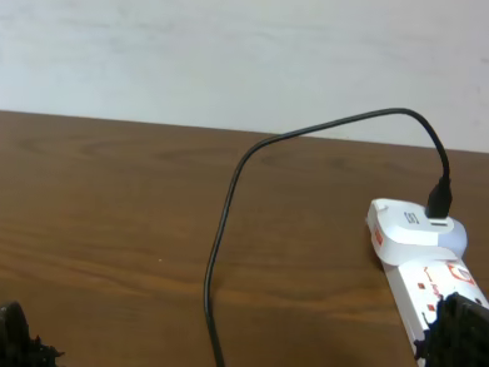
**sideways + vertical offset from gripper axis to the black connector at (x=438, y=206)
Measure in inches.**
6.9 inches to the right and 3.1 inches down

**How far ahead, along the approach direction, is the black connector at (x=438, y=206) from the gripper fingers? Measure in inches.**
8.9 inches

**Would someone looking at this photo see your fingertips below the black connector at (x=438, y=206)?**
yes

